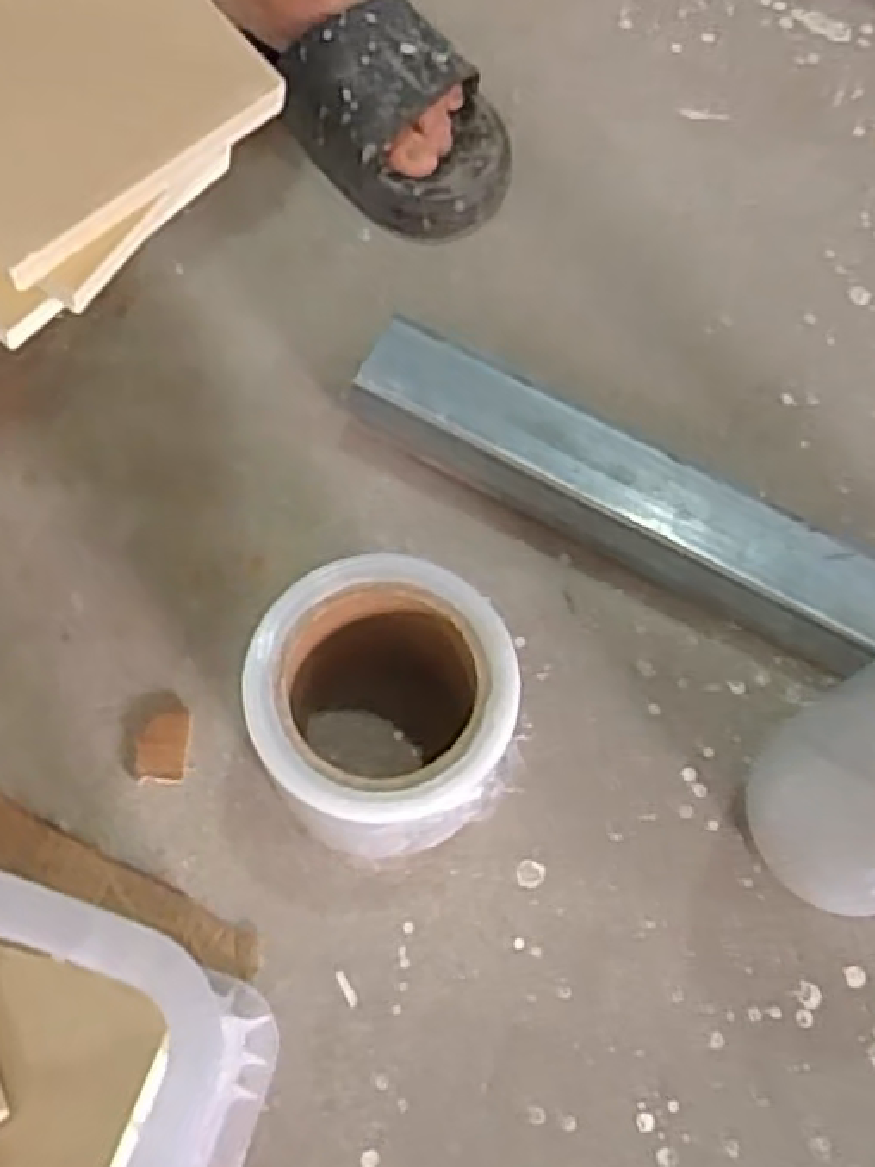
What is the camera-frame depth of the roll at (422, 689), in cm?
47.0
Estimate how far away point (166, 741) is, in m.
0.505
